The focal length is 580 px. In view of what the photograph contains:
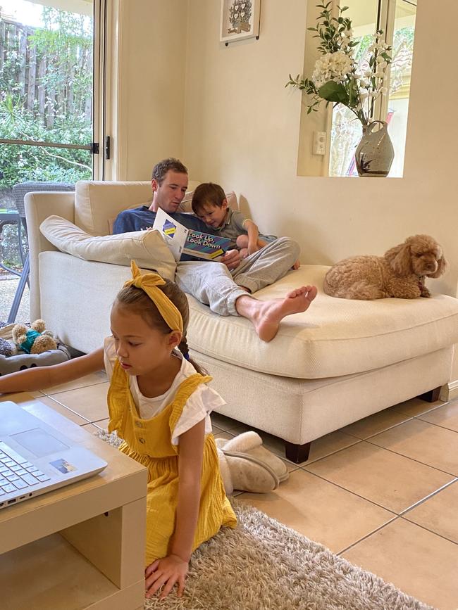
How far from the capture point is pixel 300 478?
1847 millimetres

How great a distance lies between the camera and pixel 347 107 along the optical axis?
3.27 metres

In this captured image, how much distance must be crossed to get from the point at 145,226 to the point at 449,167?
4.61ft

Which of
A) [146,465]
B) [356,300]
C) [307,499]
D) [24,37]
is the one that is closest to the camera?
[146,465]

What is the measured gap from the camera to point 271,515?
1.61m

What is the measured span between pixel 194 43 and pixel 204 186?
1351 mm

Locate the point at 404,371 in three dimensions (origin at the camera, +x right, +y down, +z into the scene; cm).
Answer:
(70, 27, 233)

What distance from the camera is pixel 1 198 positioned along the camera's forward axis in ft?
10.5

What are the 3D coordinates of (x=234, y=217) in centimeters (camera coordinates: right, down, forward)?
(3, -45, 300)

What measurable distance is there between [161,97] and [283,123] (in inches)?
35.6

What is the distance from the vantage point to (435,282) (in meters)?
2.65

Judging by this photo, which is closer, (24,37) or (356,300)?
(356,300)

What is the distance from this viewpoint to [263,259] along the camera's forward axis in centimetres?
267

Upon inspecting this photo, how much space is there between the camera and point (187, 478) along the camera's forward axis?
1239 mm

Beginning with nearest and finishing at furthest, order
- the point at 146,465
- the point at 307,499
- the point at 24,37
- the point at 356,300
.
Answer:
the point at 146,465, the point at 307,499, the point at 356,300, the point at 24,37

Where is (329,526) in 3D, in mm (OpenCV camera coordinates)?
(273, 603, 1576)

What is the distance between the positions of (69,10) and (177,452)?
2958 mm

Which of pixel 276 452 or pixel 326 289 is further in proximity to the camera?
pixel 326 289

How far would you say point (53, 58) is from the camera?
3297 mm

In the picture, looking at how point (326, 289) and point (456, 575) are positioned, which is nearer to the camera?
point (456, 575)

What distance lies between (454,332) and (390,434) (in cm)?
54

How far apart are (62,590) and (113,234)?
6.84 ft

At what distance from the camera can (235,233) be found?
2.98 metres
